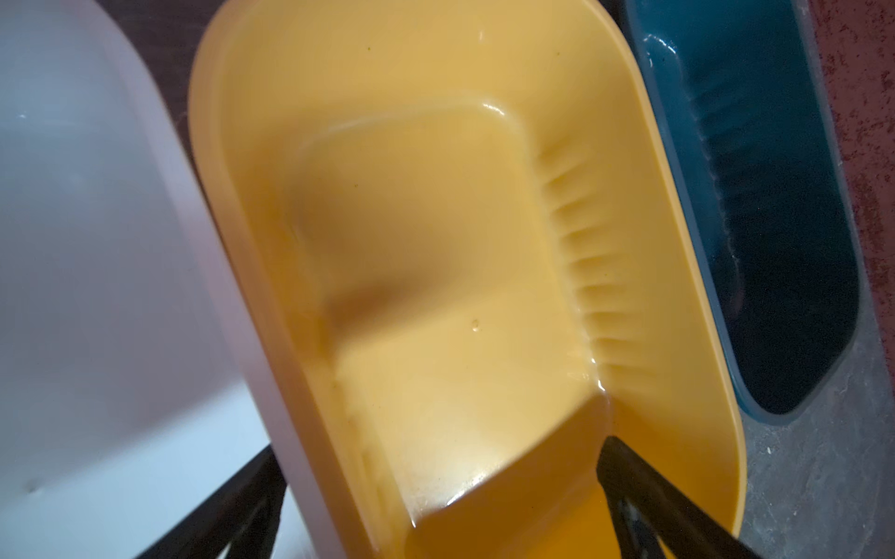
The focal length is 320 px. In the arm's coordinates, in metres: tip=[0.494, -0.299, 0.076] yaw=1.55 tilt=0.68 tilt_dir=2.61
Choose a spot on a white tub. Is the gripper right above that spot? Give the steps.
White tub: at (132, 426)
Going straight down, the gripper lands at: (396, 409)
Gap right in the image ≈ -0.094 m
Gap up in the image ≈ 0.005 m (measured in the arm's xy plane; from this camera angle, the point appears below the landing spot)
Image right, in the arm's axes = (cos(yaw), sin(yaw)) = (cos(1.55), sin(1.55)) = (0.021, 1.000)
Image up, in the arm's axes = (-sin(yaw), cos(yaw)) = (-1.000, 0.021)
Move = gap right · image right + gap up · image up = -0.094 · (0.021, 1.000) + 0.005 · (-1.000, 0.021) = (-0.007, -0.094) m
New position = tip + move = (0.494, -0.299) + (-0.007, -0.094) = (0.487, -0.393) m
Distance to move = √((-0.007)² + (-0.094)²) = 0.094 m
Lined up (within 0.02 m)? 0.094 ≥ 0.02, so no
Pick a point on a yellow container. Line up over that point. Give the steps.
Yellow container: at (430, 156)
Going straight down, the gripper lands at: (396, 409)
Gap right in the image ≈ 0.016 m
Gap up in the image ≈ 0.117 m
Image right, in the arm's axes = (cos(yaw), sin(yaw)) = (cos(1.55), sin(1.55)) = (0.021, 1.000)
Image up, in the arm's axes = (-sin(yaw), cos(yaw)) = (-1.000, 0.021)
Move = gap right · image right + gap up · image up = 0.016 · (0.021, 1.000) + 0.117 · (-1.000, 0.021) = (-0.117, 0.018) m
New position = tip + move = (0.494, -0.299) + (-0.117, 0.018) = (0.377, -0.281) m
Distance to move = √((-0.117)² + 0.018²) = 0.118 m
Lined up before moving (within 0.02 m)? 0.118 ≥ 0.02, so no
